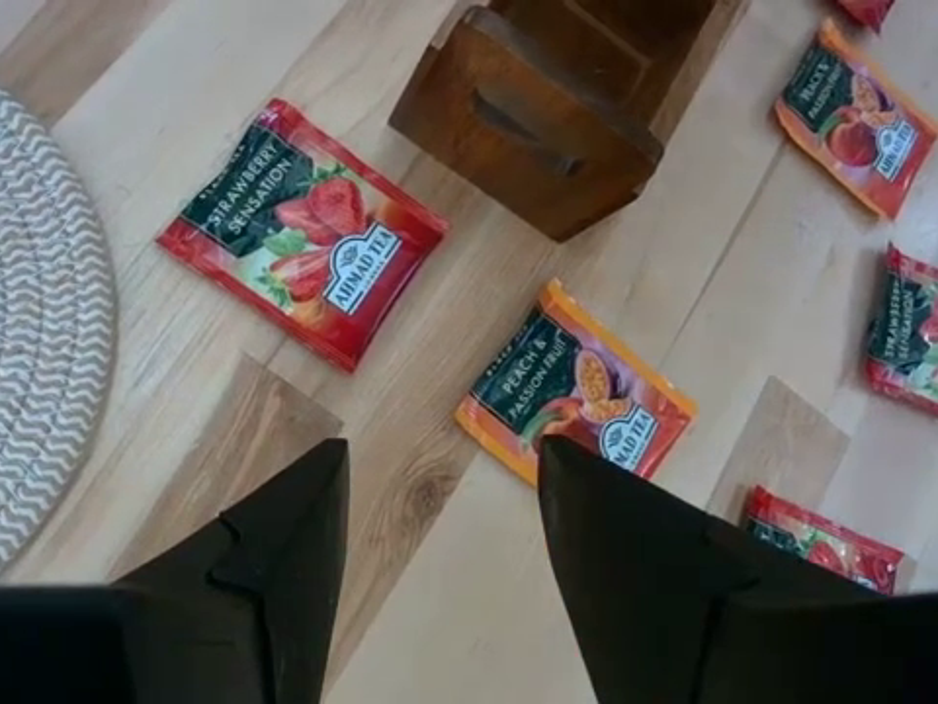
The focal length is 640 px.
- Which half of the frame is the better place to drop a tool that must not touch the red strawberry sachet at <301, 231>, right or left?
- right
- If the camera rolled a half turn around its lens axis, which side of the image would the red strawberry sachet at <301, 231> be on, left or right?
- right
